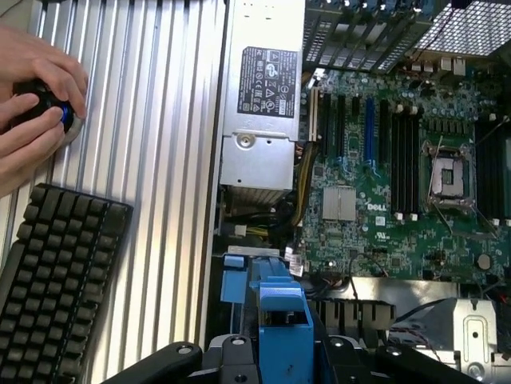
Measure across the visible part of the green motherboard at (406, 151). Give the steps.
Actual span ≈ 28.4 cm
Edges: (403, 278), (409, 73)
Span in the image = √((409 − 403)² + (278 − 73)²) = 205 px
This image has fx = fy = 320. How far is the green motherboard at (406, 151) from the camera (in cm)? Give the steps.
Depth = focal length × actual span / span in the image = 320 × 28.4 / 205 = 44.3 cm
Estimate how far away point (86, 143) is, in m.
0.43
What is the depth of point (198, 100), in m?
0.45
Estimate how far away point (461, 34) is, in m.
0.40
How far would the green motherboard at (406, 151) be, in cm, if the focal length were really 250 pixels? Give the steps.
Depth = focal length × actual span / span in the image = 250 × 28.4 / 205 = 34.6 cm
